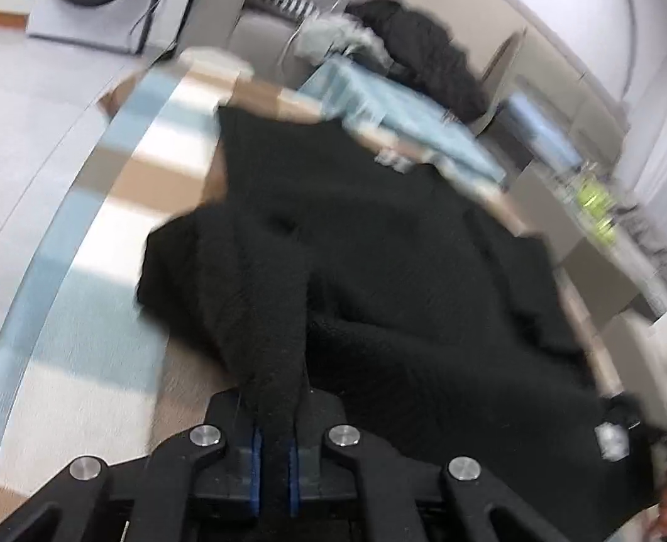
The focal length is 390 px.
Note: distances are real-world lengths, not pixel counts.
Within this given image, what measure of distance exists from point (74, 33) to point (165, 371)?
2.20m

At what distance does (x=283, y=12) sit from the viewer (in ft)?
5.21

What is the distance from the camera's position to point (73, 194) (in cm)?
25.5

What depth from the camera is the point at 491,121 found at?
3.08m

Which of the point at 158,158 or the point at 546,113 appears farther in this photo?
the point at 546,113

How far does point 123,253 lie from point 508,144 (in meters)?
3.37

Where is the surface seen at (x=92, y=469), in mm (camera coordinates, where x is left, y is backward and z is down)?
(47, -61, 41)

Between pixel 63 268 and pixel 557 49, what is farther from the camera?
pixel 557 49

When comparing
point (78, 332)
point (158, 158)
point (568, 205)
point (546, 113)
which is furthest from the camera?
point (546, 113)

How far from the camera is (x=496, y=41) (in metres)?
2.67

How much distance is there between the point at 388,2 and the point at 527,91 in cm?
180.3

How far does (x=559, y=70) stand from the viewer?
2871 mm

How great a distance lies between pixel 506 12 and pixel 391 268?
3323mm

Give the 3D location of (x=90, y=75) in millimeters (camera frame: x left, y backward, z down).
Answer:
(1095, -1400, -922)

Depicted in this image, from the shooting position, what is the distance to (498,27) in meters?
2.58

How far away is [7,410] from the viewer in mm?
134

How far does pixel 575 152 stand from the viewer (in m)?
3.12

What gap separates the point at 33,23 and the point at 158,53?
0.79 metres

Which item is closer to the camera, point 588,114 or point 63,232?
point 63,232

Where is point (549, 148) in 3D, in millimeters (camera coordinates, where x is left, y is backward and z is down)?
(-1897, -2896, -1021)

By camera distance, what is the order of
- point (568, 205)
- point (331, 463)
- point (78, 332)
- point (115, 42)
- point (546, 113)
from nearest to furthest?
point (331, 463) → point (78, 332) → point (568, 205) → point (115, 42) → point (546, 113)

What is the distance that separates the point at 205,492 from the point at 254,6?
2007mm

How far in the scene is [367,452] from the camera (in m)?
0.08
